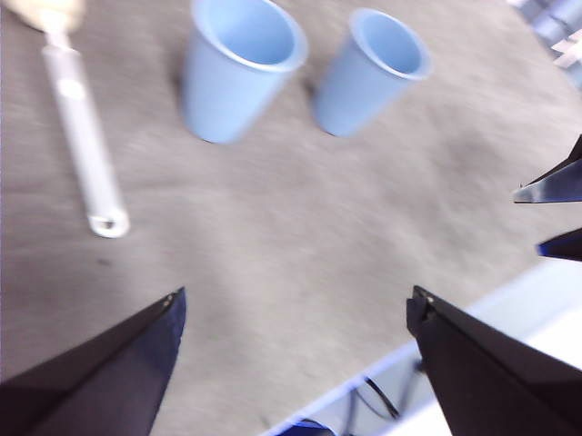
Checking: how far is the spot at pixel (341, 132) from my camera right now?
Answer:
449mm, roughly.
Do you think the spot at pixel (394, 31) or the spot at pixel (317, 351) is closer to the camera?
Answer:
The spot at pixel (317, 351).
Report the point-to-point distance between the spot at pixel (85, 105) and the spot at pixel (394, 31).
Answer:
That's roughly 294mm.
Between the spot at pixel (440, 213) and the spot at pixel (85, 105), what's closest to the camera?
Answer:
The closer one is the spot at pixel (85, 105).
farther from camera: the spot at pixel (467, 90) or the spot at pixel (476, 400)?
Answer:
I'd go with the spot at pixel (467, 90).
